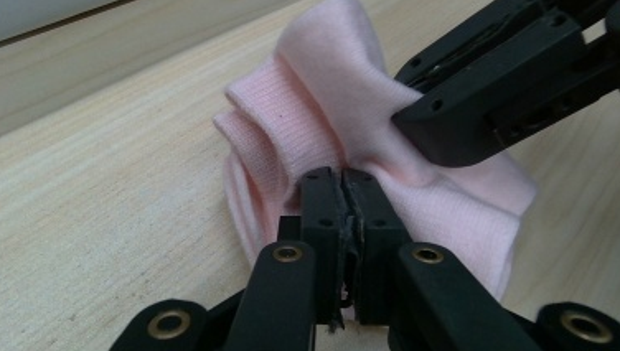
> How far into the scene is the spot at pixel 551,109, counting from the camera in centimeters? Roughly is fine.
Close to 8 cm.
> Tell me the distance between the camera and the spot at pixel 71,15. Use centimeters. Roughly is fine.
That's 15 cm.
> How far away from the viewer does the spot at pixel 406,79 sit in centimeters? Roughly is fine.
The spot at pixel 406,79 sits about 9 cm away.
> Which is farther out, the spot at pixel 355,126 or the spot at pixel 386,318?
The spot at pixel 355,126 sits farther back.
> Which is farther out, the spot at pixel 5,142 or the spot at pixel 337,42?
The spot at pixel 5,142 is the farther one.
